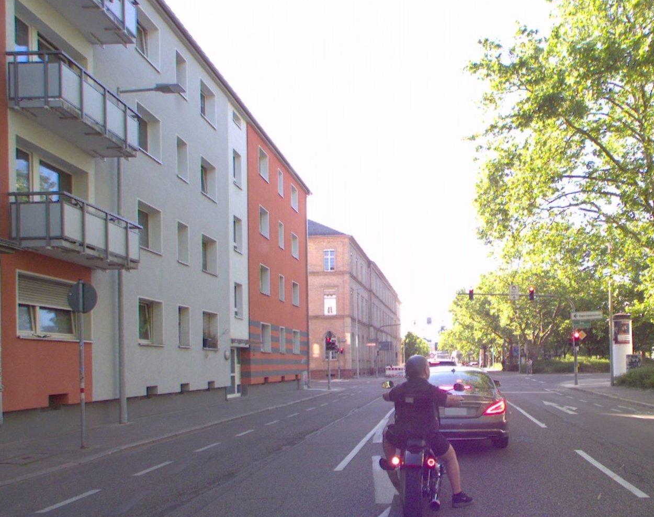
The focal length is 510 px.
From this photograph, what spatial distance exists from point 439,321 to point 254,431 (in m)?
40.5

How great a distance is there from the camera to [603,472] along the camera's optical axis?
577 cm

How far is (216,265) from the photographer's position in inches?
820

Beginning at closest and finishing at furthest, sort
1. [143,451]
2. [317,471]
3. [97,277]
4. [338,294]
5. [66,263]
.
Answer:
[317,471], [143,451], [66,263], [97,277], [338,294]

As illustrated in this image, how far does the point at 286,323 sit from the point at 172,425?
48.4ft

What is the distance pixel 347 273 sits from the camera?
49.9 meters

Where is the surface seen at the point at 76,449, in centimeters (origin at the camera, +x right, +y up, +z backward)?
(-464, -362, -1037)

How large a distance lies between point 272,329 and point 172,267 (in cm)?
923

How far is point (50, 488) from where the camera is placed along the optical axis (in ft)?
23.9

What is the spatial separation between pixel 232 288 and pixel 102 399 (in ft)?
28.9

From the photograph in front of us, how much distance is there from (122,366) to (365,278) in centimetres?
4646

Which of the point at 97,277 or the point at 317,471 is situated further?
the point at 97,277

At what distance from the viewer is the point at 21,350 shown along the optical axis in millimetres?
11636

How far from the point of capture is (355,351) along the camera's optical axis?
5109cm

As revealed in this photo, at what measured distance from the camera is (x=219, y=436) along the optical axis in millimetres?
11628

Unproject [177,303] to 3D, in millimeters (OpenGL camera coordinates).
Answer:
(-4585, -1537, -17691)

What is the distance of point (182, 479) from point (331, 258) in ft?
145

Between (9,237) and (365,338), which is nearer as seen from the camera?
(9,237)

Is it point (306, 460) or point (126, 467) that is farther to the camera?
point (126, 467)

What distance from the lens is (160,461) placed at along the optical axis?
8933 mm

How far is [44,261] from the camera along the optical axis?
12.6 meters

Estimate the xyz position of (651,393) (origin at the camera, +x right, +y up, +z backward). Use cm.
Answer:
(1278, -504, -1741)

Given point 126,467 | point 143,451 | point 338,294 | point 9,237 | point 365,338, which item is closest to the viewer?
point 126,467
